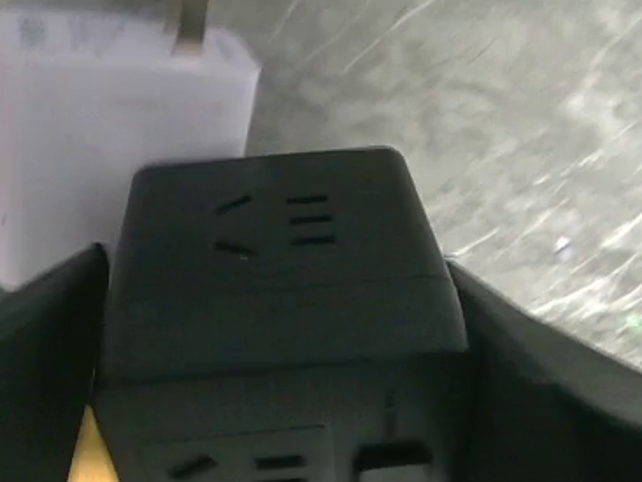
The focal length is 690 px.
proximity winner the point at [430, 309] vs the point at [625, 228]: the point at [430, 309]
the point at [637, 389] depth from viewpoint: 8.2 cm
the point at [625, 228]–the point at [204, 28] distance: 19.7 cm
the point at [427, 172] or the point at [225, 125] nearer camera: the point at [225, 125]
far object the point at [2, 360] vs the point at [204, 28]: the point at [204, 28]
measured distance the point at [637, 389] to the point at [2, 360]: 8.4 cm
